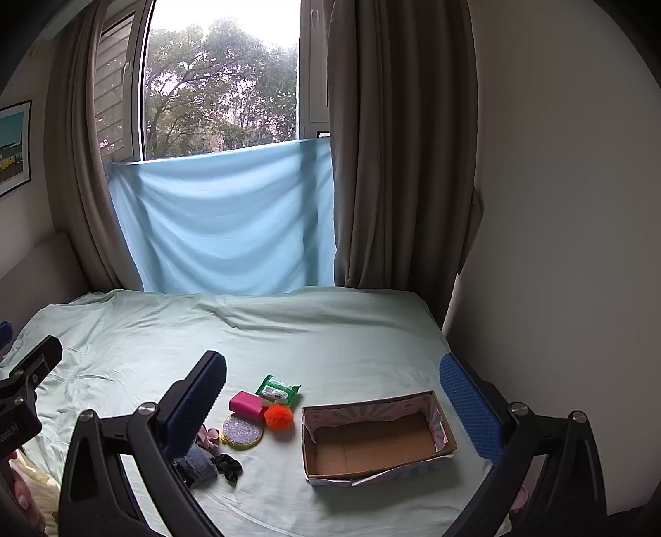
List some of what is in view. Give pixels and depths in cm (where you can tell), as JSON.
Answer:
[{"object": "empty open cardboard box", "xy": [374, 444], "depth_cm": 49.7}, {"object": "wall", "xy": [557, 206]}]

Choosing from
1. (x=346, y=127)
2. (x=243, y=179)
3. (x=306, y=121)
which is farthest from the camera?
(x=243, y=179)

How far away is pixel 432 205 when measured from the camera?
0.86 m

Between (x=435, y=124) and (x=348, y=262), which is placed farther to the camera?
(x=348, y=262)

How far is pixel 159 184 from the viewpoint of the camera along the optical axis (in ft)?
3.09

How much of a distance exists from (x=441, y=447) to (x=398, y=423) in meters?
0.13

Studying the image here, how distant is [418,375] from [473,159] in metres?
0.75

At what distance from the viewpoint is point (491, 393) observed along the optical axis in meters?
0.08

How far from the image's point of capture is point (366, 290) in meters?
0.98

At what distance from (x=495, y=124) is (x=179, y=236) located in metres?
1.42

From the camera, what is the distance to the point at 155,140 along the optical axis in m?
0.86

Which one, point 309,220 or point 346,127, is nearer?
point 346,127

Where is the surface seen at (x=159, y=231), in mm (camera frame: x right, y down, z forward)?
(-865, -245, 1047)

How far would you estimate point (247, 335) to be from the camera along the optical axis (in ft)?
2.70

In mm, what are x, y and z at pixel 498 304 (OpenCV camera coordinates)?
(559, 81, 722)

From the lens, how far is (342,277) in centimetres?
103.8

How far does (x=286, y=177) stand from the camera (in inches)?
39.46

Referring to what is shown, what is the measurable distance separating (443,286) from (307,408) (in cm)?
78.8
